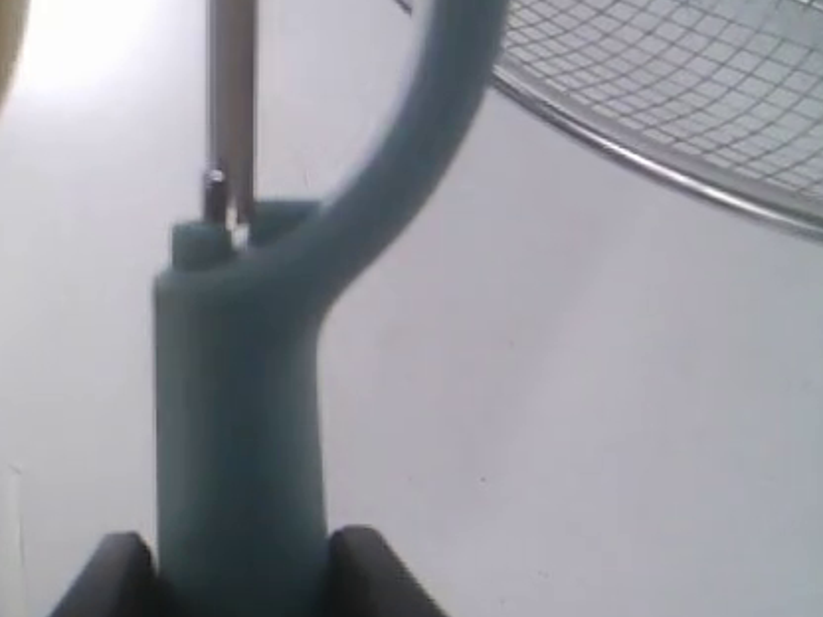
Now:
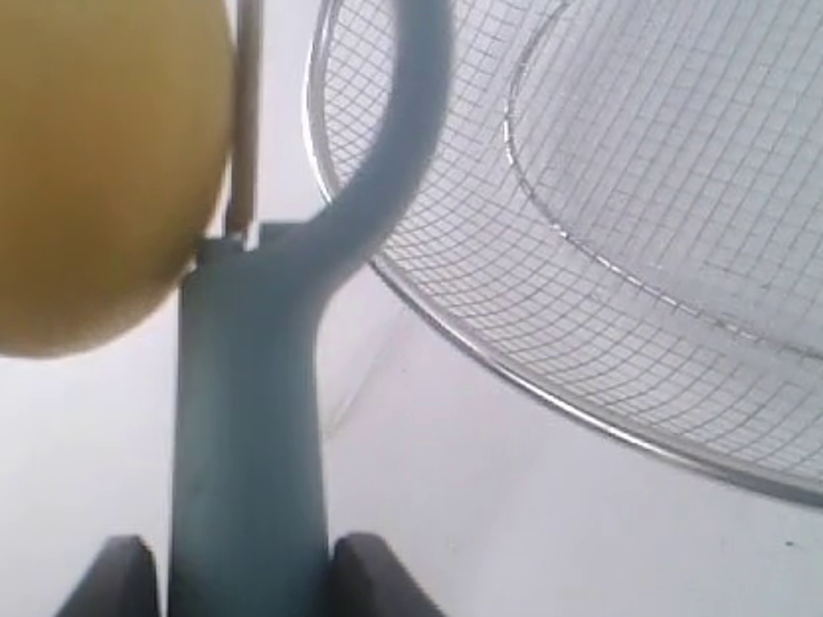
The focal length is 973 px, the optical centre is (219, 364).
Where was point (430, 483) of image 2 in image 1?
[478, 265]
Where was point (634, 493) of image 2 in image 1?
[735, 264]
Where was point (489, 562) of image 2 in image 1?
[549, 358]
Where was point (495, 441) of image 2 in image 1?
[559, 208]
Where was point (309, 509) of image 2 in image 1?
moved
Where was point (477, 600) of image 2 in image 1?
[534, 402]
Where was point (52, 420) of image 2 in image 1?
[62, 213]
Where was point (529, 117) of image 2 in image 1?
out of view
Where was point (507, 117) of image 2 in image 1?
out of view
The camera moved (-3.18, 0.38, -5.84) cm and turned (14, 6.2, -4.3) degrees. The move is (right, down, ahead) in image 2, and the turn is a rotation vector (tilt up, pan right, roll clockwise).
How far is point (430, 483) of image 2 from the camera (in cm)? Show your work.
In image 1: (478, 265)
Lens distortion: small
Corrected for the turn = (478, 265) rotated by (-14, -6.2, 4.3) degrees = (367, 519)
Parallax in x = 367 - 430 = -63 px
Pixels from centre = 367 - 219 = 148 px
Depth = (focal length × move right - pixels from centre × move ahead) / parallax = (973 × (-3.18) - 148 × (-5.84)) / (-63) = (-3094.14 - (-864.32)) / (-63) = -2229.82 / (-63) = 35.4 cm
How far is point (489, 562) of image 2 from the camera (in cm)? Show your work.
In image 1: (549, 358)
Lens distortion: small
Corrected for the turn = (549, 358) rotated by (-14, -6.2, 4.3) degrees = (434, 618)
Parallax in y = 618 - 562 = 56 px
Pixels from centre = 618 - 364 = 254 px
Depth = (focal length × move down - pixels from centre × move ahead) / parallax = (973 × 0.38 - 254 × (-5.84)) / 56 = (369.74 - (-1483.36)) / 56 = 1853.1 / 56 = 33.1 cm
